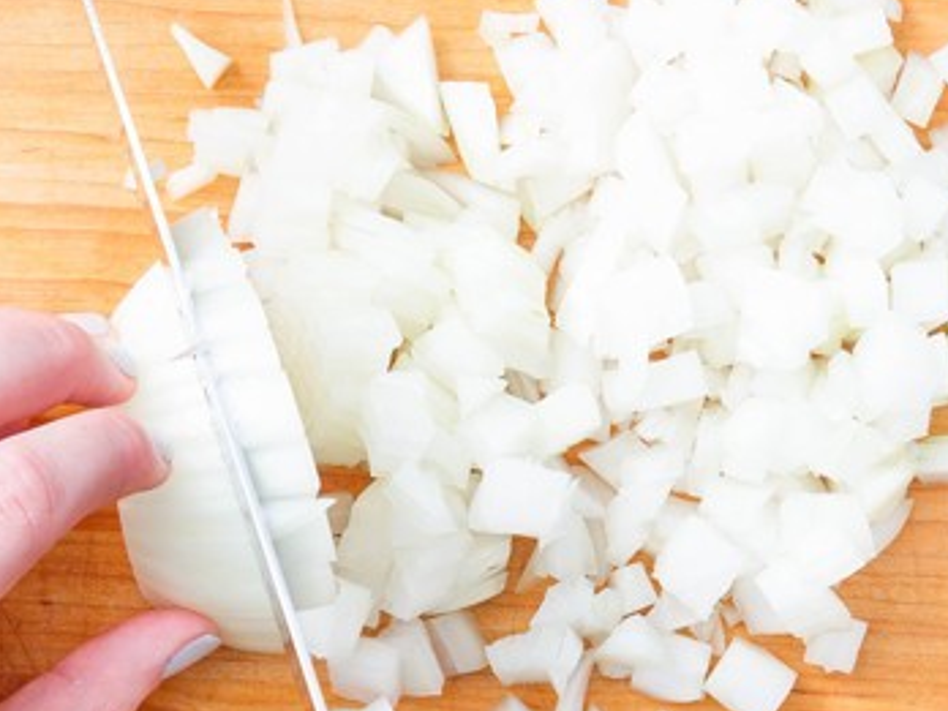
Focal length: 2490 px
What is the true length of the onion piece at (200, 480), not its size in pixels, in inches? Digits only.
3.2
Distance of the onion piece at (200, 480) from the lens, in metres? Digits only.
0.470
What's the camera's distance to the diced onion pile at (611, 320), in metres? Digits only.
0.496
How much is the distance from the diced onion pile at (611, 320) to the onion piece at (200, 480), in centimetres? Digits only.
9.1
